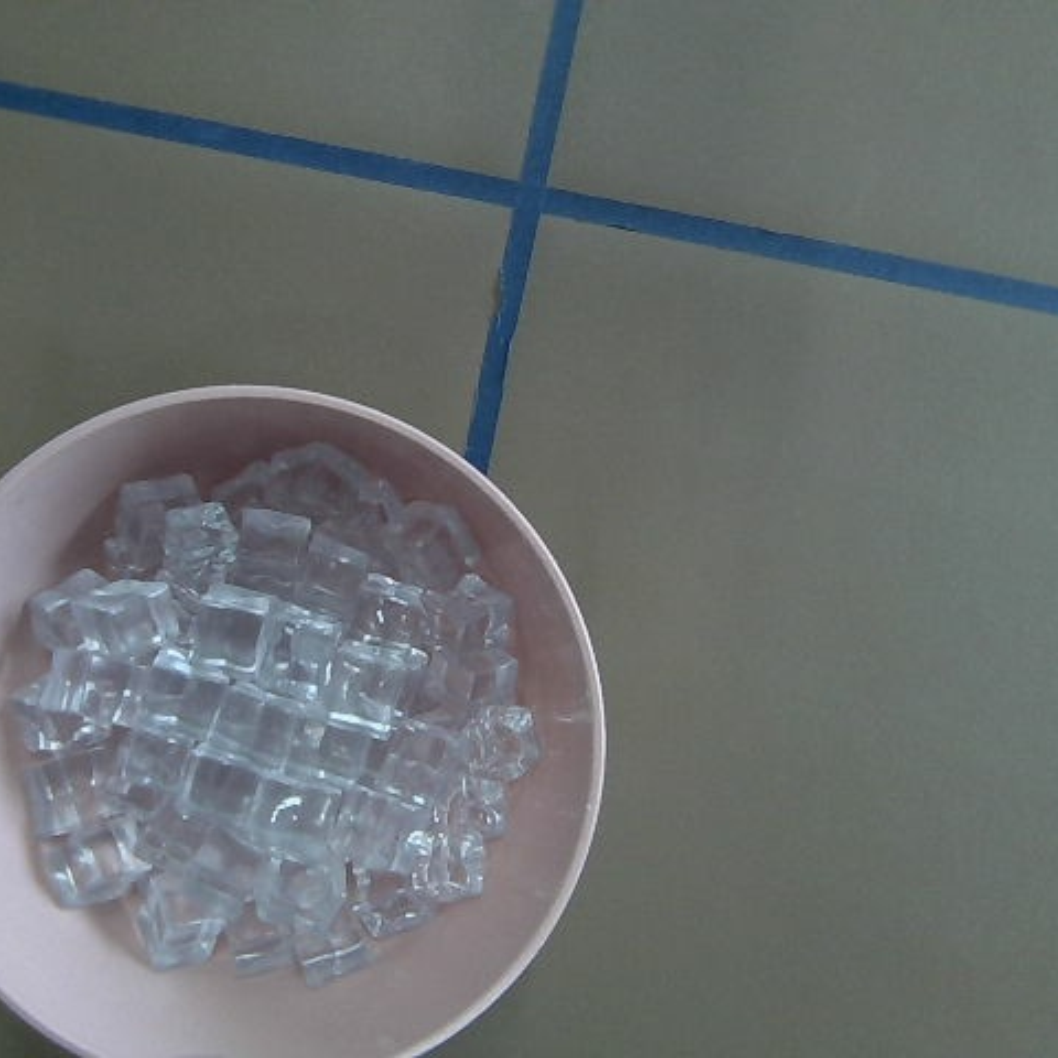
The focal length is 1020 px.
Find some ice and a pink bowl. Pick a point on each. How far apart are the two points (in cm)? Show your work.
Ice: at (91, 865), depth ~ 33.4 cm
Pink bowl: at (67, 968), depth ~ 31.3 cm
Gap in the image plane ~ 2.5 cm
Depth gap = 33.4 - 31.3 = 2.1 cm
Straight-line distance = sqrt(gap in the image plane**2 + depth gap**2) = sqrt(2.5**2 + 2.1**2) = 3.3 cm
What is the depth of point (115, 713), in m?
0.326
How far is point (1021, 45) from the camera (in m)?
0.380
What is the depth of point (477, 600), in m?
0.339
